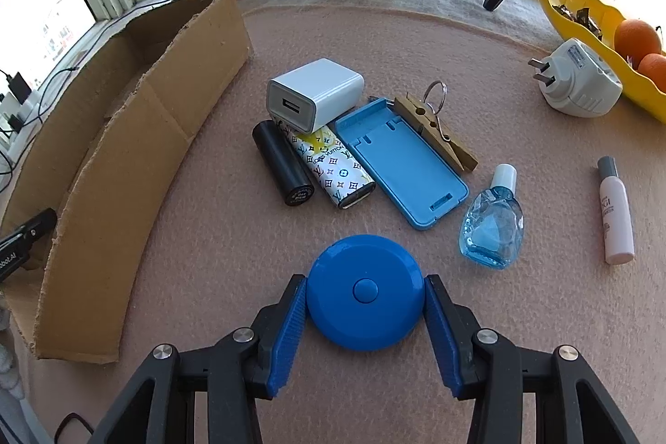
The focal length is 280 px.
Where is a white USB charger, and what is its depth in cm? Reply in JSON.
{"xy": [314, 93], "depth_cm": 12.9}
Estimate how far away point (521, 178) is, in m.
0.145
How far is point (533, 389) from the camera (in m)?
0.059
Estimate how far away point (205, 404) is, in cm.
9.9
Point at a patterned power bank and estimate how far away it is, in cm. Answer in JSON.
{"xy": [333, 169], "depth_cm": 13.7}
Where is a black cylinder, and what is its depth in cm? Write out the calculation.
Pixel: (283, 162)
Endpoints: (268, 169), (297, 155)
Apparent size = sqrt((297 - 268)^2 + (169 - 155)^2) = 32 px
Actual size: about 1.6 cm
Depth = focal length * actual size / apparent size = 280 * 1.6 / 32 = 14.0 cm
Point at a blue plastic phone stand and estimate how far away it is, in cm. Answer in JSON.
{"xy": [402, 160], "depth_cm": 14.6}
